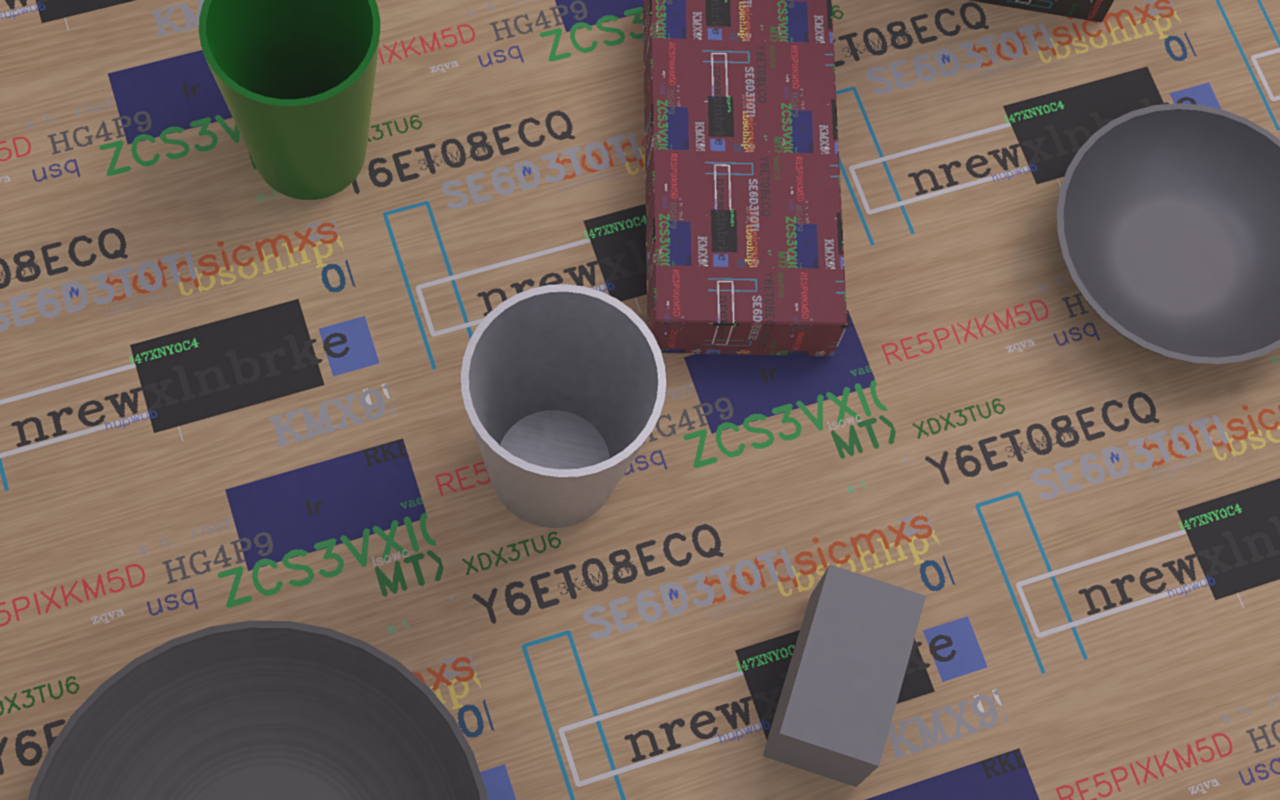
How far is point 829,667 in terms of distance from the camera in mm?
849

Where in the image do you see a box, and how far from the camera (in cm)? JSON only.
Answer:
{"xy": [742, 178], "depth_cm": 93.5}

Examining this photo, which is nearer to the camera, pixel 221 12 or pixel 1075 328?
pixel 221 12

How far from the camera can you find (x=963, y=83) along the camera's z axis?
1.005 metres

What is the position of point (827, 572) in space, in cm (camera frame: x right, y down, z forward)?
(7.8, 7.2, 86.2)

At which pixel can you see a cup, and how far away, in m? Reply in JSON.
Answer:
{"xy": [561, 399], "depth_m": 0.918}

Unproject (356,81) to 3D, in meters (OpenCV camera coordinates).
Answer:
(-0.117, -0.131, 0.856)

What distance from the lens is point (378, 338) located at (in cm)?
93.8

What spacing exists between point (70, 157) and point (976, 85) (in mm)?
430

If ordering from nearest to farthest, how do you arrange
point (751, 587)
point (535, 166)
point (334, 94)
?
point (334, 94)
point (751, 587)
point (535, 166)

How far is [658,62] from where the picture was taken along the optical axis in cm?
95.1

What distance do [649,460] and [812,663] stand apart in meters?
0.131

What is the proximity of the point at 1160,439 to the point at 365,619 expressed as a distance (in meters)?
0.369

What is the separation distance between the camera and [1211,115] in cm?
97.3

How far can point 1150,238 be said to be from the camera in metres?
0.980

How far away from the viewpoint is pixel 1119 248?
977mm

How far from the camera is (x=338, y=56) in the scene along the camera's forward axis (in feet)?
3.056

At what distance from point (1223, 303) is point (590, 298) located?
1.063 feet

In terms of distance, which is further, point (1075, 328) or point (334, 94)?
point (1075, 328)
